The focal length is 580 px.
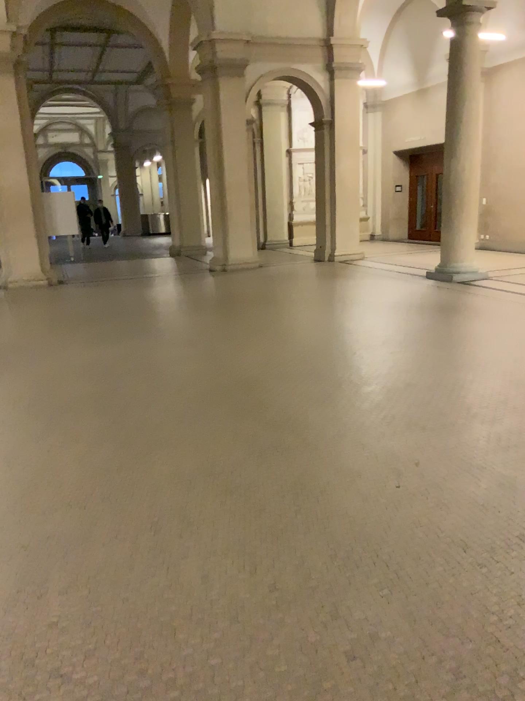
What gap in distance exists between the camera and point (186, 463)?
11.2 ft

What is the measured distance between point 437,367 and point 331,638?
3.24 m

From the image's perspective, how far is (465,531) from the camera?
2.61 metres

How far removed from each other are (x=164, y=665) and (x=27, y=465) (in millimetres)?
1918

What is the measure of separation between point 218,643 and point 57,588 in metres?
0.75

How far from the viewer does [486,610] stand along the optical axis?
2119 millimetres

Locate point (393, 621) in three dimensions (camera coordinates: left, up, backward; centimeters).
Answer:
(-48, -100, -209)

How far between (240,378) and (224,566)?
2.56m

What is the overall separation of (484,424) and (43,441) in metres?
2.88

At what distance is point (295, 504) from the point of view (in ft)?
9.55

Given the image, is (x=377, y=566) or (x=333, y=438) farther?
(x=333, y=438)

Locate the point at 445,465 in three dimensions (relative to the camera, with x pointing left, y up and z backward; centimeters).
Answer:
(-102, -68, -322)

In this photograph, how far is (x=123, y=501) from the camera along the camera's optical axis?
9.88ft

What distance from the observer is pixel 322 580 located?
2328 mm

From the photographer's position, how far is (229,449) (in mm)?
3586

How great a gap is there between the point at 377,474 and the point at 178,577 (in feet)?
4.18

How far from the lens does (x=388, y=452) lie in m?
3.42

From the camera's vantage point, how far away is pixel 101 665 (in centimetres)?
194

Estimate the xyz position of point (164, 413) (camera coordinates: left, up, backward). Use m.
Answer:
(0.71, -0.51, -4.22)
